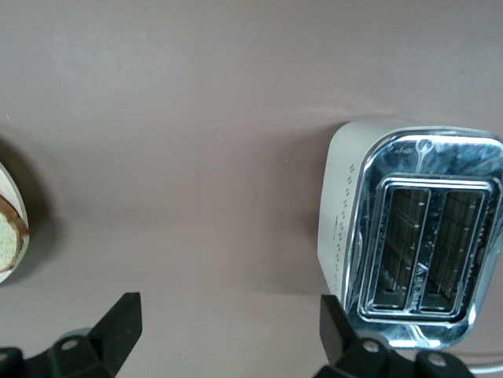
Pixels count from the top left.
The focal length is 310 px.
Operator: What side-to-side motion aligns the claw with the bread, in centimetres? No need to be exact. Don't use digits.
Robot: thirty-four centimetres to the left
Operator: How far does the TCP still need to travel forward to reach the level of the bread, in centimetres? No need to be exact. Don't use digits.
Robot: twenty-eight centimetres
